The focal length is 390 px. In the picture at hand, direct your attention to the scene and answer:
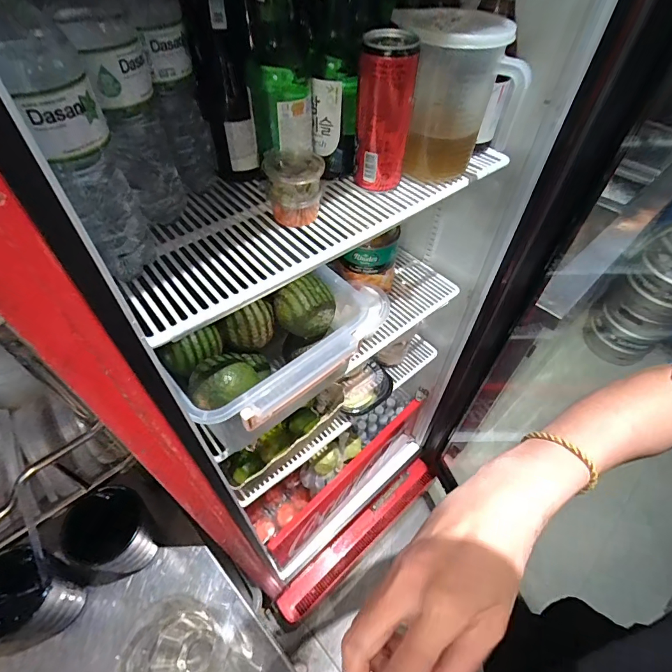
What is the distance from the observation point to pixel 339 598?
3.870ft

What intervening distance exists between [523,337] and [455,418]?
372 mm

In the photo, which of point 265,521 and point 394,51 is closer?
point 394,51

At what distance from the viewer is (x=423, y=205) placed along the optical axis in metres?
0.465

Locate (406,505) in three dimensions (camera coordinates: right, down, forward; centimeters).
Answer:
(22.7, 54.7, 128.3)

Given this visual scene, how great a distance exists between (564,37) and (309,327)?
56.1 cm

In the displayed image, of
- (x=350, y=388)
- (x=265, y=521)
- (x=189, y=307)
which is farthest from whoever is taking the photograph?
(x=265, y=521)

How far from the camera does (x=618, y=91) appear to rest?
17.55 inches

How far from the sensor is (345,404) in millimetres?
750

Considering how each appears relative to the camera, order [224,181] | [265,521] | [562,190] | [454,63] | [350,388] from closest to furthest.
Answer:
1. [454,63]
2. [224,181]
3. [562,190]
4. [350,388]
5. [265,521]

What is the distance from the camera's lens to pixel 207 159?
0.444 meters

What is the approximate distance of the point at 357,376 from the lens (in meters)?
0.769

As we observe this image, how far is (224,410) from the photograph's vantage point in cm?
41.3

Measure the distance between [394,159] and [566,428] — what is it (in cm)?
31.8

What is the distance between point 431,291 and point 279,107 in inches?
17.46

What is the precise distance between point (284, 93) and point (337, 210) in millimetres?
130

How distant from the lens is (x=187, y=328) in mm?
335

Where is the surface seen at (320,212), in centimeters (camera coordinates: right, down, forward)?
(-1.8, -13.8, 44.2)

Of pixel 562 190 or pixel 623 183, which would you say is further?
pixel 623 183

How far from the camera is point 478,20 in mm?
419

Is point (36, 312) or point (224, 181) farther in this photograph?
point (224, 181)

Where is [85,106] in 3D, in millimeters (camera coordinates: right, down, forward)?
(-167, -152, 261)

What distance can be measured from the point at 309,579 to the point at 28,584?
0.813 m
